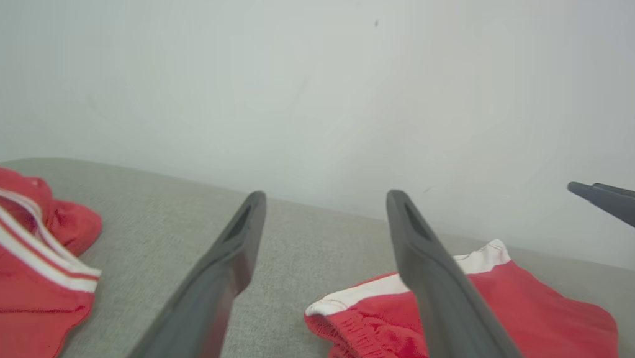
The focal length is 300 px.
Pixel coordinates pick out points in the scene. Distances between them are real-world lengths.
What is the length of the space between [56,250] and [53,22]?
1.429 ft

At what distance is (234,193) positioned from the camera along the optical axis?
40.5cm

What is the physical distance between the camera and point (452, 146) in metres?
0.548

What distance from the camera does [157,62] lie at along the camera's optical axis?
0.482 metres

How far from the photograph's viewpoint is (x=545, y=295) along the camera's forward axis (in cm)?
33.0

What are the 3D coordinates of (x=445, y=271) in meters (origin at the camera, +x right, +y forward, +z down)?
(0.031, 0.071, 0.023)

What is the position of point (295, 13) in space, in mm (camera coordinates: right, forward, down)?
(-33, 460, -249)

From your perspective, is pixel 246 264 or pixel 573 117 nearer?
pixel 246 264

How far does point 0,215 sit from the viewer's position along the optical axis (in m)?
0.200

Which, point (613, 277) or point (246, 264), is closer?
point (246, 264)

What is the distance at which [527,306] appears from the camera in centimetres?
31.0

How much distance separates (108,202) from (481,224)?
64.2cm

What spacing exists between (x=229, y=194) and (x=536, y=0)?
0.547m

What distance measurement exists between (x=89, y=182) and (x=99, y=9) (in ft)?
0.923

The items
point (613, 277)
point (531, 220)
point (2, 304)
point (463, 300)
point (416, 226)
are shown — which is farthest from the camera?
point (531, 220)

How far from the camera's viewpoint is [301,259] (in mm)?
298

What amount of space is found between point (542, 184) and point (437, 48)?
1.159 ft

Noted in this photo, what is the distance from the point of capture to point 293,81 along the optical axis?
49.9 cm

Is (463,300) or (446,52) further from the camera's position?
(446,52)

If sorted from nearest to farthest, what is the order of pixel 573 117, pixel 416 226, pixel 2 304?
pixel 416 226 → pixel 2 304 → pixel 573 117

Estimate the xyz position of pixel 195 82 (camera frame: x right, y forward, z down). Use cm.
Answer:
(-19.6, 49.6, -15.6)

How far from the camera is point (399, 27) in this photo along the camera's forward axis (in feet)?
1.539

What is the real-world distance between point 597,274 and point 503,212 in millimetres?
192
